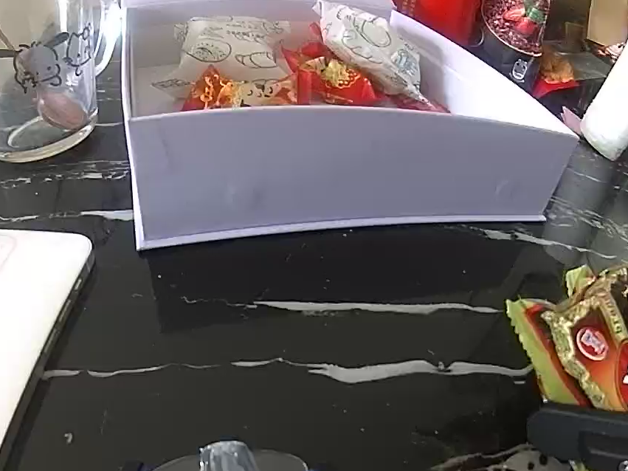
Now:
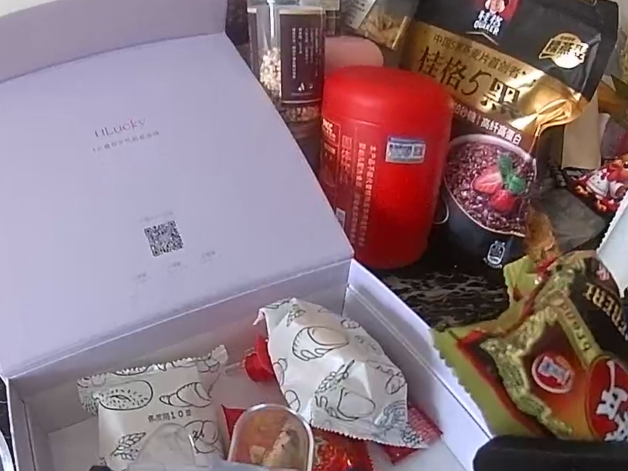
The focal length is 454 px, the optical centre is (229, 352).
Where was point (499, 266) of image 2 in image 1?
[522, 81]
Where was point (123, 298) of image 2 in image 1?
out of view
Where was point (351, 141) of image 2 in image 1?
out of view
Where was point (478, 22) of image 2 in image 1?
out of view
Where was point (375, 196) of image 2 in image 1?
out of view
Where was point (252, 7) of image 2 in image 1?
out of view
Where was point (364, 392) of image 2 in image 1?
[383, 29]
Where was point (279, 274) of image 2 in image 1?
out of view
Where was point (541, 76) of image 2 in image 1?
out of view
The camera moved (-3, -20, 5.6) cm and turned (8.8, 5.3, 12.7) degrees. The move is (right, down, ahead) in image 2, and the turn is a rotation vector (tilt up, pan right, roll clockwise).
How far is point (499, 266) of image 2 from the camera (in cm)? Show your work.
Match in image 1: (522, 81)
Lens distortion: too large to triangulate
Estimated depth ≈ 33.4 cm
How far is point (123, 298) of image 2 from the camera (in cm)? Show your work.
Match in image 1: out of view, so can't triangulate
Estimated depth ≈ 24.1 cm
